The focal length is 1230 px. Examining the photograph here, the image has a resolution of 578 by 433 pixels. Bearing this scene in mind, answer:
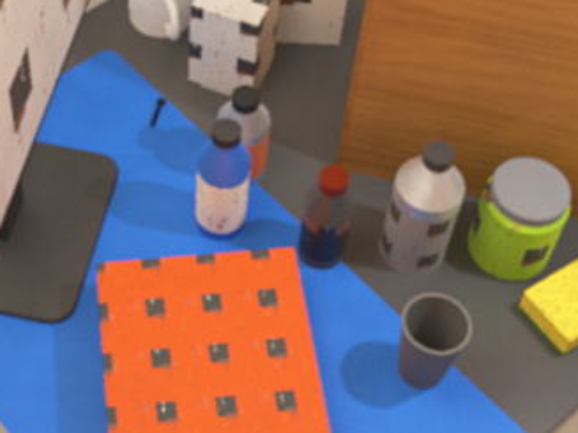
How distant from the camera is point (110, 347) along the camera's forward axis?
1171mm

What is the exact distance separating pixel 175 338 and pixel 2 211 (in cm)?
21.2

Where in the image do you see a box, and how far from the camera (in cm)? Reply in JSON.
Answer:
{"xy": [232, 30], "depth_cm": 134.6}

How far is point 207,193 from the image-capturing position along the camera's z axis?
1.25 metres

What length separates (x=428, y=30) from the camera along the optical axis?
1.19m

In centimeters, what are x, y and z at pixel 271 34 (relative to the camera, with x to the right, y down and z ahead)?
(-2.0, -21.0, 141.0)

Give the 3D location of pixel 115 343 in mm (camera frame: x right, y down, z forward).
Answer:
(-166, 122, 1174)

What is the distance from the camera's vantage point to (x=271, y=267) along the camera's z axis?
1239 millimetres

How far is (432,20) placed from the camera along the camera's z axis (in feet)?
3.86

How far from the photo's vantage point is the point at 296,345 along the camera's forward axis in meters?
1.19

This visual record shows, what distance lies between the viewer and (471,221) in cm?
136.1

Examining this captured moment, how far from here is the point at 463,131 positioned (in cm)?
129.6

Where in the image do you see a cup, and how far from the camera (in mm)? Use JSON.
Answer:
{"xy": [432, 331], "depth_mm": 1235}
